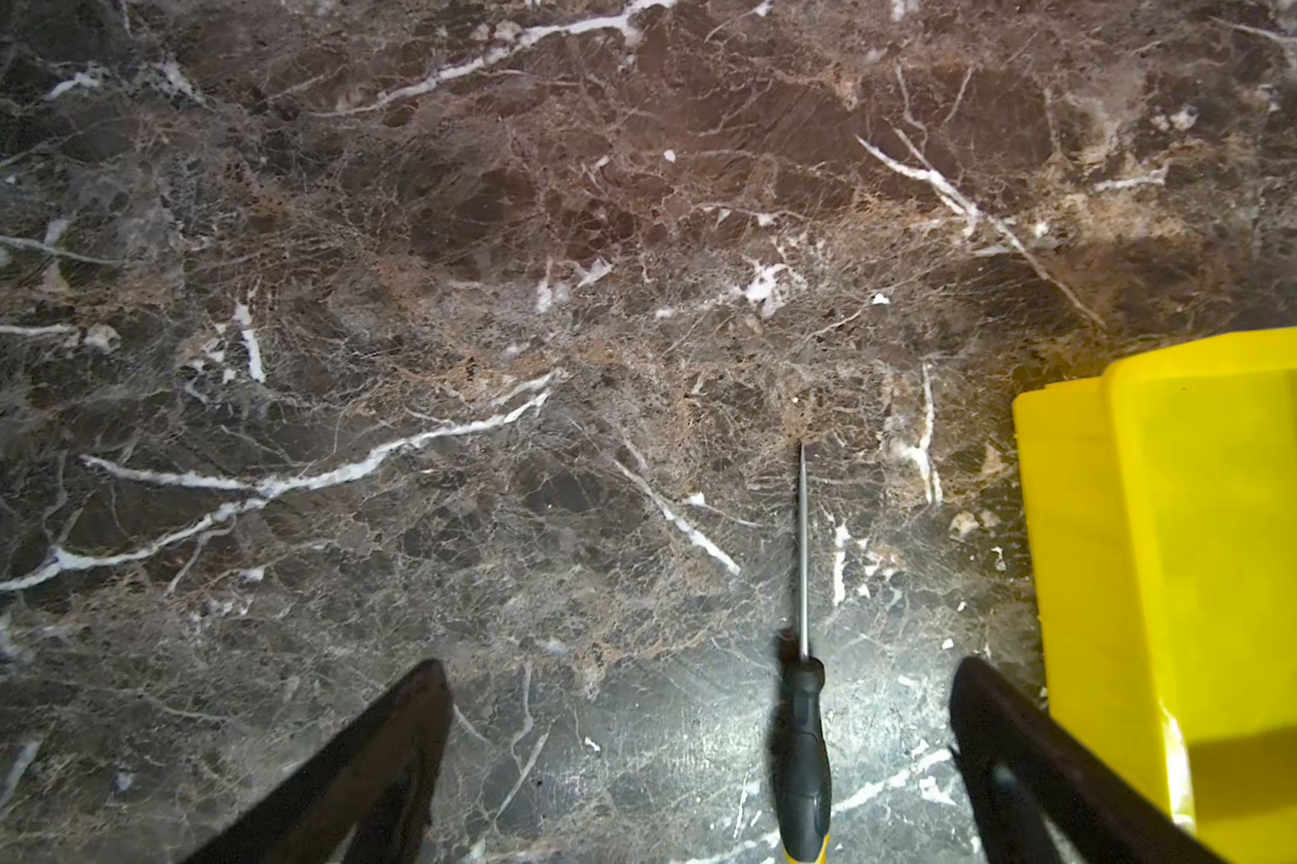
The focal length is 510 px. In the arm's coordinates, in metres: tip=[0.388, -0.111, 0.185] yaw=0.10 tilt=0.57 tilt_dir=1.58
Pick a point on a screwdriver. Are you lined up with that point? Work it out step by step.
Screwdriver: pixel (799, 767)
Going straight down, the gripper lands at: (675, 540)
Error right in the picture ≈ 0.058 m
Error up in the picture ≈ -0.095 m
Picture right, in the arm's axes = (cos(yaw), sin(yaw)) = (cos(0.10), sin(0.10)) = (0.995, 0.100)
Picture up, in the arm's axes = (-sin(yaw), cos(yaw)) = (-0.100, 0.995)
Move = error right · picture right + error up · picture up = 0.058 · (0.995, 0.100) + (-0.095) · (-0.100, 0.995) = (0.067, -0.089) m
Goal = tip + move = (0.388, -0.111) + (0.067, -0.089) = (0.455, -0.200) m
Length of the move = √(0.067² + (-0.089)²) = 0.111 m
Lined up (within 0.02 m)? 0.111 ≥ 0.02, so no
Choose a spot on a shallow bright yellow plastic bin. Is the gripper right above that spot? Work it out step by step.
Shallow bright yellow plastic bin: pixel (1232, 470)
Going straight down, the gripper lands at: (675, 540)
Error right in the picture ≈ 0.306 m
Error up in the picture ≈ 0.033 m
Picture right, in the arm's axes = (cos(yaw), sin(yaw)) = (cos(0.10), sin(0.10)) = (0.995, 0.100)
Picture up, in the arm's axes = (-sin(yaw), cos(yaw)) = (-0.100, 0.995)
Move = error right · picture right + error up · picture up = 0.306 · (0.995, 0.100) + 0.033 · (-0.100, 0.995) = (0.301, 0.063) m
Goal = tip + move = (0.388, -0.111) + (0.301, 0.063) = (0.689, -0.048) m
Length of the move = √(0.301² + 0.063²) = 0.308 m
Lined up (within 0.02 m)? 0.308 ≥ 0.02, so no
